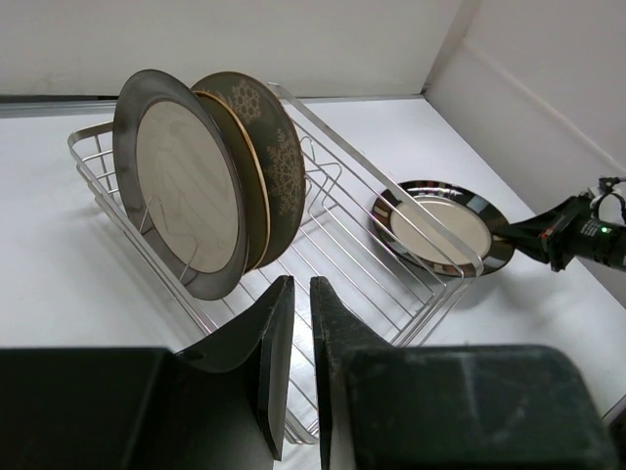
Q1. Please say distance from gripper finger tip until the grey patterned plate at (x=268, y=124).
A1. The grey patterned plate at (x=268, y=124) lies roughly 9.6 in from the fingertips.

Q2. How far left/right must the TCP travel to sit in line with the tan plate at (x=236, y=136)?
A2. The sideways correction needed to align the end effector with the tan plate at (x=236, y=136) is 2.4 in to the left.

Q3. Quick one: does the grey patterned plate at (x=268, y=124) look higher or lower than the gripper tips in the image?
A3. The grey patterned plate at (x=268, y=124) is higher in the image.

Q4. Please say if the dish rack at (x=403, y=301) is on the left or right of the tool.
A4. To center on the dish rack at (x=403, y=301), the arm must translate right.

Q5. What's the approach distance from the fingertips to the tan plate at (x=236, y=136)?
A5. The remaining forward travel before the fingers are even with the tan plate at (x=236, y=136) is 7.7 in.

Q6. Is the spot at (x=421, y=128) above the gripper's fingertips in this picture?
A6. Yes.

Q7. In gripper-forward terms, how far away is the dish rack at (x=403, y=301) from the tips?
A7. Measured along the approach axis, the fingertips are short of the dish rack at (x=403, y=301) by 7.3 in.

